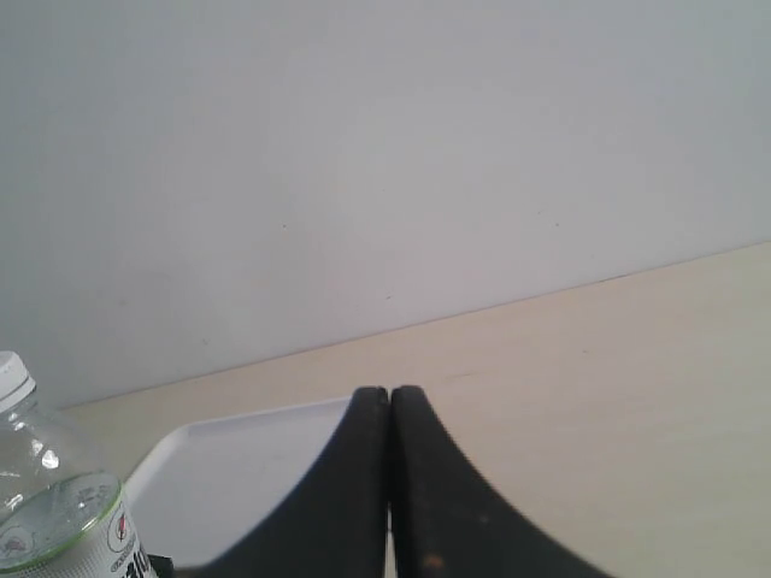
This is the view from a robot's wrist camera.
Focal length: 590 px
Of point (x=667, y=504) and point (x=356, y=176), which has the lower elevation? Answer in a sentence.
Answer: Of point (x=667, y=504) and point (x=356, y=176), point (x=667, y=504) is lower.
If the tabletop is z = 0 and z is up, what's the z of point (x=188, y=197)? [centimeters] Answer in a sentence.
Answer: Relative to the tabletop, the height of point (x=188, y=197) is 22.0 cm.
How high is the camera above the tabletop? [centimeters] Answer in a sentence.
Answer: The lens's height over the tabletop is 30.9 cm.
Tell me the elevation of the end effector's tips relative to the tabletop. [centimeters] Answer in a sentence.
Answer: To bring its tips level with the tabletop, the hand must descend 23.8 cm.
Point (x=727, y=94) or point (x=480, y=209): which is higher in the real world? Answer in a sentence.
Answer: Of point (x=727, y=94) and point (x=480, y=209), point (x=727, y=94) is higher.
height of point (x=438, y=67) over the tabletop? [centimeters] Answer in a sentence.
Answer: Point (x=438, y=67) is 27.0 cm above the tabletop.
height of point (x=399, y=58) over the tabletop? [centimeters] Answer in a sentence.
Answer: Measured up from the tabletop, point (x=399, y=58) is at 28.9 cm.
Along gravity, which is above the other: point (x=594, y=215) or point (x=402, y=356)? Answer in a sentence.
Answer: Of point (x=594, y=215) and point (x=402, y=356), point (x=594, y=215) is higher.
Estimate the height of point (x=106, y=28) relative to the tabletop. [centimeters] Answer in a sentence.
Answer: Relative to the tabletop, the height of point (x=106, y=28) is 39.9 cm.
